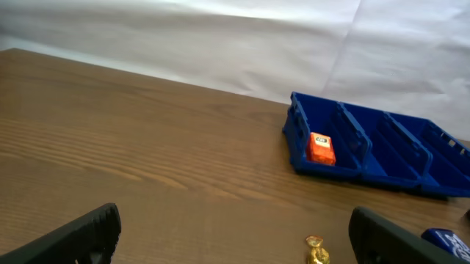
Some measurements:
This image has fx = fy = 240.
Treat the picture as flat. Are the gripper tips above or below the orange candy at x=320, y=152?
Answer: below
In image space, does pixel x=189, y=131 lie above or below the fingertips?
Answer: above
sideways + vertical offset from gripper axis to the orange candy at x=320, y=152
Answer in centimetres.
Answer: right by 12.7 cm and down by 12.2 cm
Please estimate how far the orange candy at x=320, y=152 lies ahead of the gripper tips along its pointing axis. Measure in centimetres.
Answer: 26.0 cm
